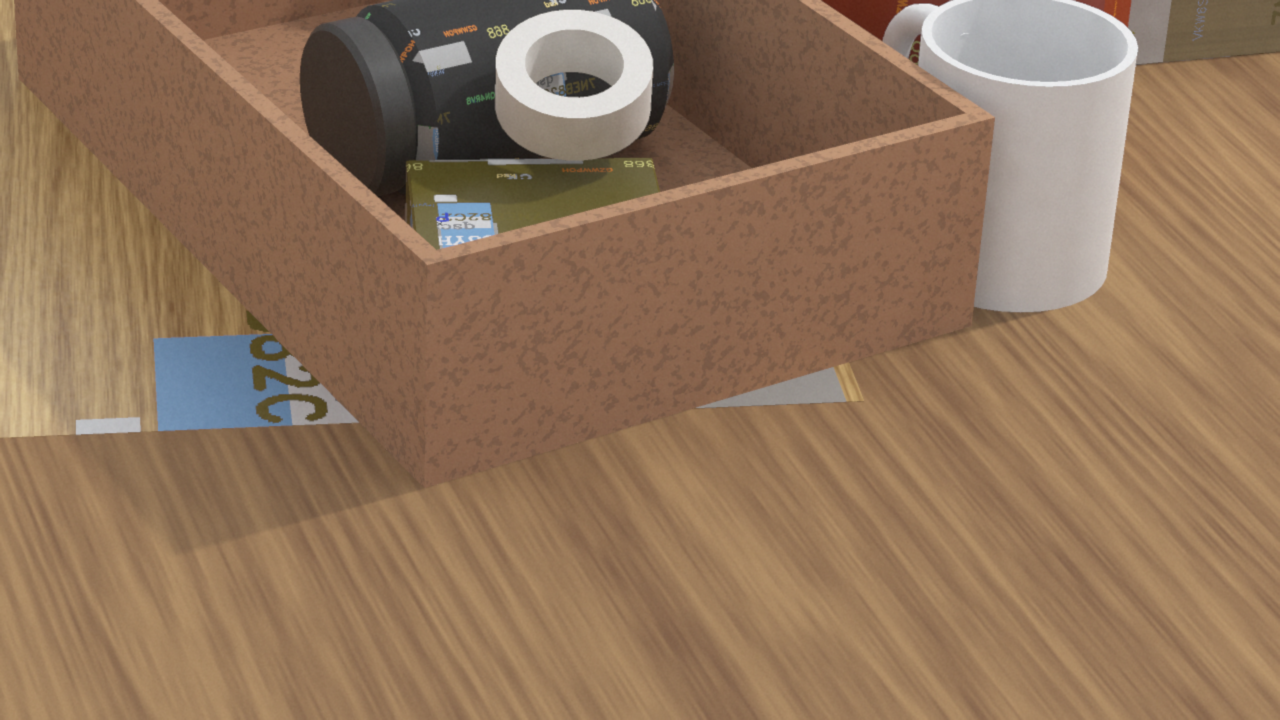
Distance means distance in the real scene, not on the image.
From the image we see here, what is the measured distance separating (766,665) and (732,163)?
0.286 metres

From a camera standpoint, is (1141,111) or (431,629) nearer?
(431,629)

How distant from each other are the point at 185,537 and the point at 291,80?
0.937 feet

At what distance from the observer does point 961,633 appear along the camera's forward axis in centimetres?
91.0

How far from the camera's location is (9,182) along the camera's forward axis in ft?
3.632

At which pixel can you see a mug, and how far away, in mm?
(1036, 135), 1030 mm

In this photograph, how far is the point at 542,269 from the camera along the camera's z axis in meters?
0.944

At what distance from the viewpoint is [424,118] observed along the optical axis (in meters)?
1.069

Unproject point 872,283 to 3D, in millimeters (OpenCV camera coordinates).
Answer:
(72, -24, 1020)

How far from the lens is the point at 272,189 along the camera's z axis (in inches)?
39.43

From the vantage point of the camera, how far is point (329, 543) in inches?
36.74

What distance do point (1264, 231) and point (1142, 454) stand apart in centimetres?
15.6

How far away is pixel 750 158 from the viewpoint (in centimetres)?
113.3

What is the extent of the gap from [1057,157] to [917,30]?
0.276 ft

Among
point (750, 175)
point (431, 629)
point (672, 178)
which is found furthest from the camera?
point (672, 178)

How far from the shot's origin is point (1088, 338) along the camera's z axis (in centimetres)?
105.1

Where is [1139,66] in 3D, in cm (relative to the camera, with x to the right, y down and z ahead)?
(18.6, -10.9, 122.4)

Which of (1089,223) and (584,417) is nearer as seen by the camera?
(584,417)
